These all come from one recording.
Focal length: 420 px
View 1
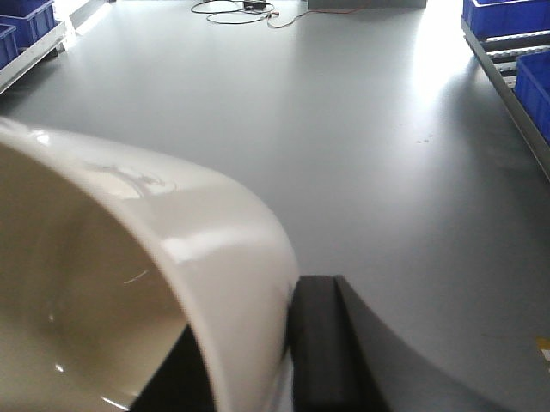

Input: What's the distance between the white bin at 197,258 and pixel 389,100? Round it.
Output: Roughly 2.2 metres.
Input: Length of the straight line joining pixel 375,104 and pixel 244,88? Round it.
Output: Roughly 0.7 metres.
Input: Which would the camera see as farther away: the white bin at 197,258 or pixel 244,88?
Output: Pixel 244,88.
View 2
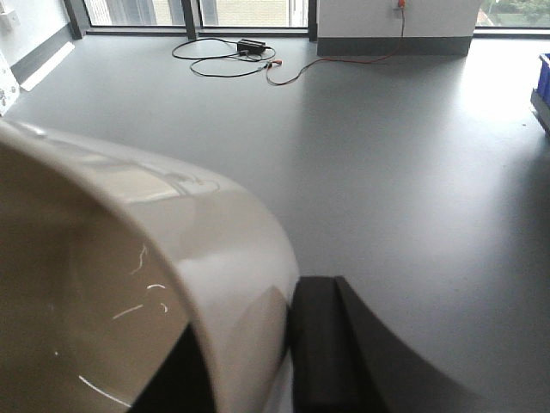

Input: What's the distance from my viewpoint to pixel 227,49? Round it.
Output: Roughly 2.7 metres.
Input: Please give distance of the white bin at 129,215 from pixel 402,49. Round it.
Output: Roughly 2.6 metres.
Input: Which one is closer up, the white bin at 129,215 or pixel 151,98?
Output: The white bin at 129,215.
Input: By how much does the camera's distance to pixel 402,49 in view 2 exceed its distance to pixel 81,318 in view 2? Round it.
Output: Roughly 2.3 metres.
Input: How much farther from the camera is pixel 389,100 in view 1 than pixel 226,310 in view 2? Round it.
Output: 2.0 metres.
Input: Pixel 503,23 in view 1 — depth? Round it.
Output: Roughly 2.0 metres.
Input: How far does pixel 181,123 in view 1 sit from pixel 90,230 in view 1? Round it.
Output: Roughly 2.0 metres.
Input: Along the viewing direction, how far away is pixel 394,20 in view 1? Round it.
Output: Roughly 2.9 metres.
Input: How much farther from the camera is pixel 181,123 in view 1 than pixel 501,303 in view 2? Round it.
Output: 0.8 metres.
